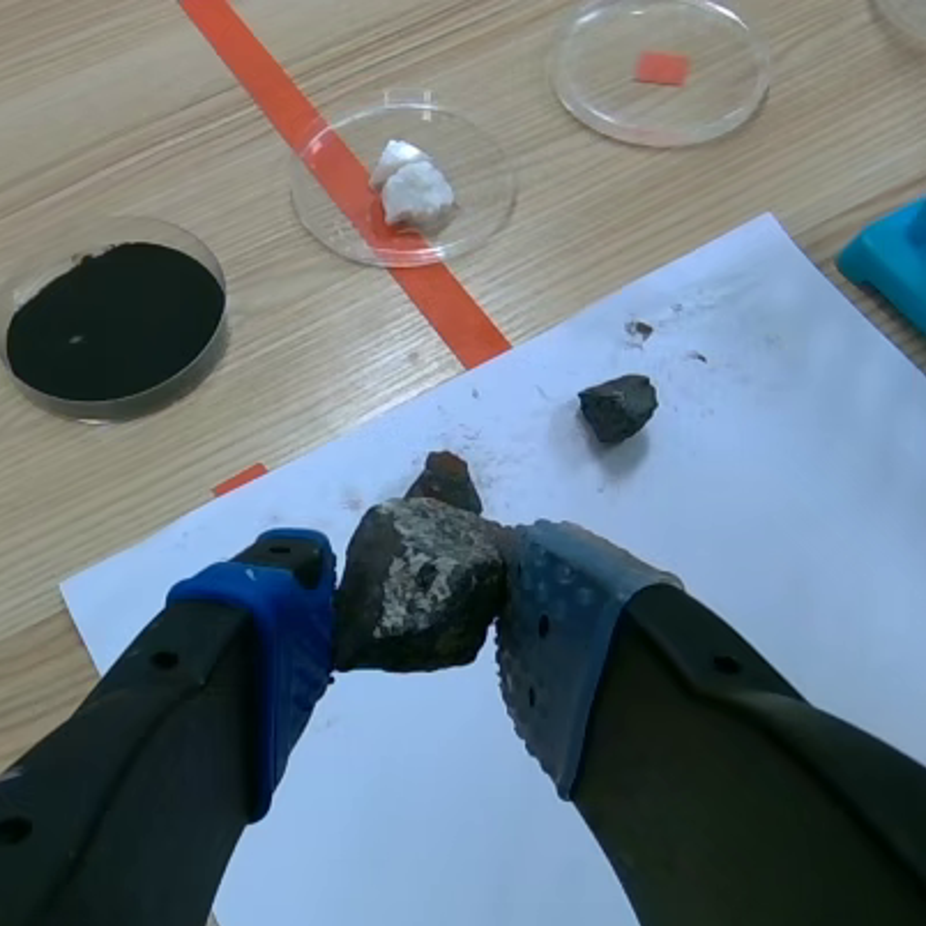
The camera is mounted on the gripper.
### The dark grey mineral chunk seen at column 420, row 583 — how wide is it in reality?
About 26 millimetres across.

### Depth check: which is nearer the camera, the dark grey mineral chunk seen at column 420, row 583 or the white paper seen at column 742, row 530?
The dark grey mineral chunk is nearer.

